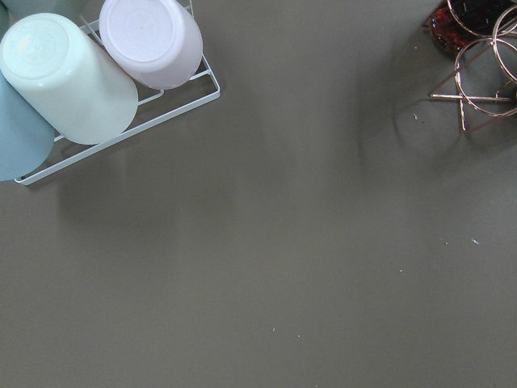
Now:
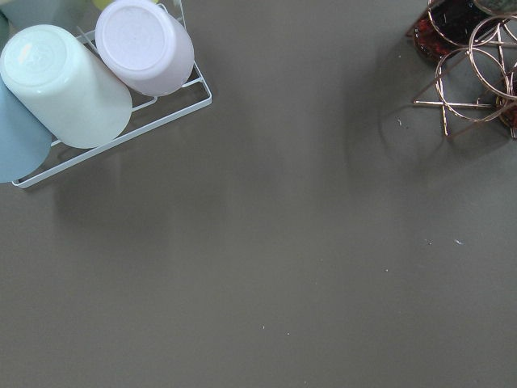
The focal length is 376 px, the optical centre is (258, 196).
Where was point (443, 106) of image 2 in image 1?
[461, 99]
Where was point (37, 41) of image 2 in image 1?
[38, 31]
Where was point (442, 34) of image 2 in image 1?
[461, 24]
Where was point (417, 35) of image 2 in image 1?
[434, 25]
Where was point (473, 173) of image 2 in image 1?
[492, 170]
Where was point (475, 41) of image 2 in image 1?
[498, 31]
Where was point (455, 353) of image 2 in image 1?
[471, 356]
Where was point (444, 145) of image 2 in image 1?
[462, 141]
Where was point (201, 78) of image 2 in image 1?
[209, 71]
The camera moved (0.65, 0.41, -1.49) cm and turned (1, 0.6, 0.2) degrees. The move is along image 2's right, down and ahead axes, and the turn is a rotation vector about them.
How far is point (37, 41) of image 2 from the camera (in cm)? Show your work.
Match in image 1: (38, 31)
Lens distortion: small
With the camera's turn undone = (38, 31) rotated by (-1, -0.6, -0.2) degrees = (34, 39)
Parallax in x = 34 - 37 = -3 px, too small to triangulate
Depth by eye ≈ 26.3 cm
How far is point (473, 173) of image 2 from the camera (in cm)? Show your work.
Match in image 1: (492, 170)
Lens distortion: small
With the camera's turn undone = (492, 170) rotated by (-1, -0.6, -0.2) degrees = (486, 176)
Parallax in x = 486 - 473 = 13 px
Pixels from centre = 486 - 258 = 228 px
Depth = (focal length × move right - pixels from centre × move ahead) / parallax = (376 × 0.65 - 228 × (-1.49)) / 13 = (244.4 - (-339.72)) / 13 = 584.12 / 13 = 44.9 cm
